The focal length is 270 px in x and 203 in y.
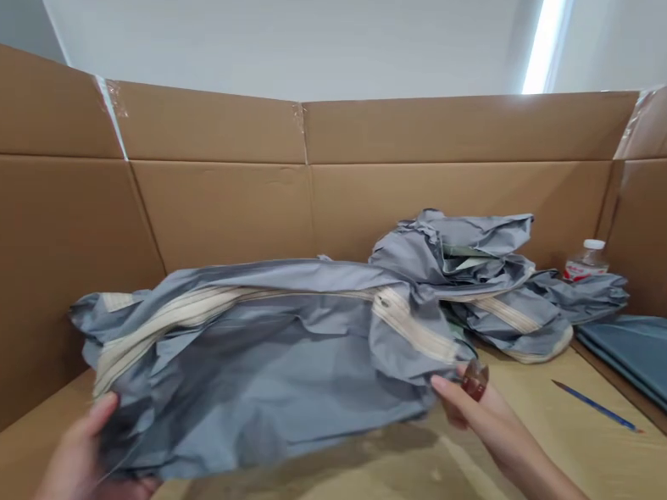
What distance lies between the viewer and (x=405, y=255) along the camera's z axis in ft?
1.558

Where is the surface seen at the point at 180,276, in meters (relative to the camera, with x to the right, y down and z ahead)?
(-0.113, 0.026, 0.216)

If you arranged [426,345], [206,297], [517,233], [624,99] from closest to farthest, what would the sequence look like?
[206,297] < [426,345] < [517,233] < [624,99]

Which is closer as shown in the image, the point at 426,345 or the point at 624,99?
the point at 426,345

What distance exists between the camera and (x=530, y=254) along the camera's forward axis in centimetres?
66.7

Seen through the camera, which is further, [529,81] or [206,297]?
[529,81]

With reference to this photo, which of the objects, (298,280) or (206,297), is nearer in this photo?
(206,297)

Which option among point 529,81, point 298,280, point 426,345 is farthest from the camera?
point 529,81

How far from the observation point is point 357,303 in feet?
0.923

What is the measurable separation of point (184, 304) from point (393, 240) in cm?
34.8

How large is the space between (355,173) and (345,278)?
495 millimetres

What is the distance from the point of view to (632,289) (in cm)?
53.9

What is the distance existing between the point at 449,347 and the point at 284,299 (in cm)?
19.2

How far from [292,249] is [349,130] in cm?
44.3

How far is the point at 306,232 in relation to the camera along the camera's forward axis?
2.505 feet

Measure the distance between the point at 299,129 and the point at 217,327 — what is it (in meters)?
0.606

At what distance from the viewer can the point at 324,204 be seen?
71.7 centimetres

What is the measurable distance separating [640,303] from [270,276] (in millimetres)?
770

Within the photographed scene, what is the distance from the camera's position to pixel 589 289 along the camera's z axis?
491 millimetres

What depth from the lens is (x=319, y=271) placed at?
0.860 ft

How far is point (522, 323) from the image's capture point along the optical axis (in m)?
0.437

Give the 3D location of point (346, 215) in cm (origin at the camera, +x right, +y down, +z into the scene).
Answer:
(3.8, -12.7, 73.2)

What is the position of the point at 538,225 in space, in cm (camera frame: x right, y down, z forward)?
(53.1, -8.4, 64.0)
